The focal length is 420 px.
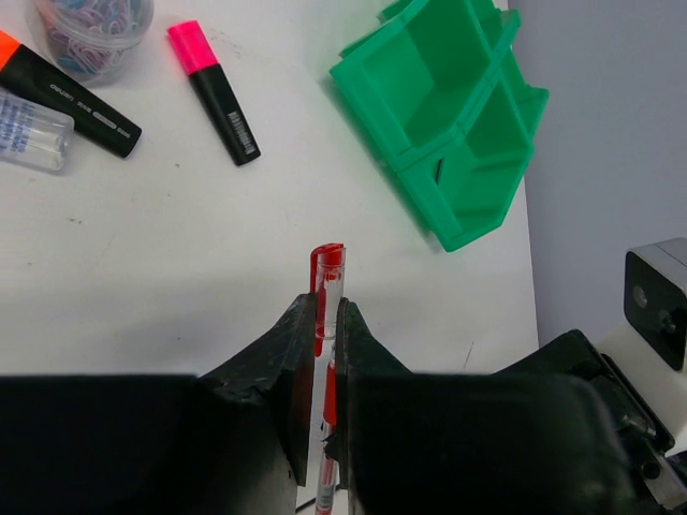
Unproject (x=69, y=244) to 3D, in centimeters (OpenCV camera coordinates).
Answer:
(-16.3, -1.0, 24.8)

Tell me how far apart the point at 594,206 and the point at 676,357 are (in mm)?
594

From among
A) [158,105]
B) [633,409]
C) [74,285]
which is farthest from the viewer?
[158,105]

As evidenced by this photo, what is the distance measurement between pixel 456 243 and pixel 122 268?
344 millimetres

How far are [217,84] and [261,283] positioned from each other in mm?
153

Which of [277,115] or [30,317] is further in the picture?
[277,115]

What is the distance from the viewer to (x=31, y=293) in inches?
9.21

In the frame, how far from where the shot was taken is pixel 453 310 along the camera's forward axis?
532 millimetres

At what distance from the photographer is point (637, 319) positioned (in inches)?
7.18

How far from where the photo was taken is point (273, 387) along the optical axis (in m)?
0.071

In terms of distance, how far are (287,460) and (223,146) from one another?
29.7 centimetres

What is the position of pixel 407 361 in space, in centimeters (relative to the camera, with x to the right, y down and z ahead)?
(7.0, 10.9, 46.2)

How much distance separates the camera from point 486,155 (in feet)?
1.839

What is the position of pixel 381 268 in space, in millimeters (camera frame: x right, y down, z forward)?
(40, 8, 441)

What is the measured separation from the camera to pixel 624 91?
63.9 centimetres

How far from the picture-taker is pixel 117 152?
0.264m

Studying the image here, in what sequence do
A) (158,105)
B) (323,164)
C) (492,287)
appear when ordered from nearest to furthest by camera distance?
(158,105) < (323,164) < (492,287)

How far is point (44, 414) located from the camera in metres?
0.032

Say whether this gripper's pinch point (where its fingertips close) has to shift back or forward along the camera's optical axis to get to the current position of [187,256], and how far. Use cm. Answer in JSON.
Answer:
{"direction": "forward", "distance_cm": 14.8}

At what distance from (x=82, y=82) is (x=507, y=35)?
1.569 ft

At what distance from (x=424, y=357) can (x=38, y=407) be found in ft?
1.564

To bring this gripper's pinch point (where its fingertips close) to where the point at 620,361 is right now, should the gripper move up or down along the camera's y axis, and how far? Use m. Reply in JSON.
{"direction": "down", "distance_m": 0.027}

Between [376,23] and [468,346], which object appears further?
[468,346]

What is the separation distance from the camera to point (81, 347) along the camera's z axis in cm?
24.9

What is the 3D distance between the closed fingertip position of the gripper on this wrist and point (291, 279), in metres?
0.214

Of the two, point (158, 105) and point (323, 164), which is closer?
point (158, 105)

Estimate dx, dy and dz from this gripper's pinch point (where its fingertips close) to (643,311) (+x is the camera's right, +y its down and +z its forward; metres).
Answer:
(0.134, 0.005, 0.028)
